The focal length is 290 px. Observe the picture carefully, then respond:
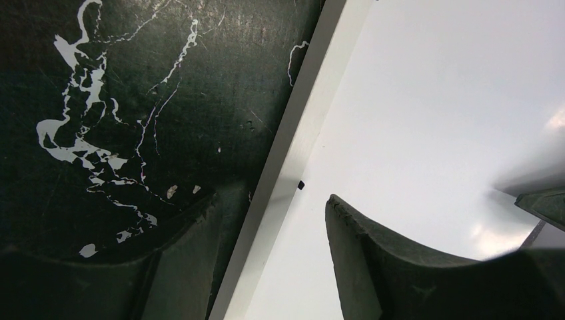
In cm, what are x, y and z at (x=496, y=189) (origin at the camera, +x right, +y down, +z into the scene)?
(22.6, 2.8, 29.3)

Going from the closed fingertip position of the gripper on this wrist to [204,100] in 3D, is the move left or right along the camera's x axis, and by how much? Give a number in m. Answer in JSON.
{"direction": "left", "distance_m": 0.029}

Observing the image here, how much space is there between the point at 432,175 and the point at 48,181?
0.247 meters

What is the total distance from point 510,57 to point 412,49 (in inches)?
4.46

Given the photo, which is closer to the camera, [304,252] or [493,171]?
[304,252]

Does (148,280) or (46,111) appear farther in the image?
(46,111)

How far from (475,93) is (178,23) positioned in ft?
0.719

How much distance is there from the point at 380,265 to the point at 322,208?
11.6 centimetres

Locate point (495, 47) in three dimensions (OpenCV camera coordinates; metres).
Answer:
(0.158, -0.084, 0.206)

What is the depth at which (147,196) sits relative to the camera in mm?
130

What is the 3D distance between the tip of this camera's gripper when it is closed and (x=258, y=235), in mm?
25

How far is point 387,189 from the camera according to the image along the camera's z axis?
8.41 inches

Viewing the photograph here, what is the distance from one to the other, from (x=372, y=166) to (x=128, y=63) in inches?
6.06

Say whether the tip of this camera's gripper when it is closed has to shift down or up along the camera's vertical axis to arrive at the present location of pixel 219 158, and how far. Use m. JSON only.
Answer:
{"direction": "up", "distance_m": 0.020}

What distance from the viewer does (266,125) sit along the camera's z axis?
0.146 m

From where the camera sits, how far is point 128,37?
0.333 ft

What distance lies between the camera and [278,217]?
160 mm

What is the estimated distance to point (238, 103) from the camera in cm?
13.4

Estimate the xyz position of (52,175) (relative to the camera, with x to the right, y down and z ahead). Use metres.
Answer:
(-0.084, 0.005, 0.107)

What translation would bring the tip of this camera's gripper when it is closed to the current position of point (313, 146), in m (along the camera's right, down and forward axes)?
(0.021, -0.026, 0.002)

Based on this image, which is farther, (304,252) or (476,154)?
(476,154)

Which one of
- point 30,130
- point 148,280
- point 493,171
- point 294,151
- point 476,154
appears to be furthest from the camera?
point 493,171

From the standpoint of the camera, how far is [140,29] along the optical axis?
102 millimetres

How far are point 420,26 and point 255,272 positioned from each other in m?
0.172

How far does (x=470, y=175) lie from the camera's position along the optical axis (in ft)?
0.861

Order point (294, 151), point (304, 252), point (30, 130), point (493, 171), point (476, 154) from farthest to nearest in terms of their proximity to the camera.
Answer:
point (493, 171) > point (476, 154) > point (304, 252) > point (294, 151) > point (30, 130)

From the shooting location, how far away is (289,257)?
0.625 ft
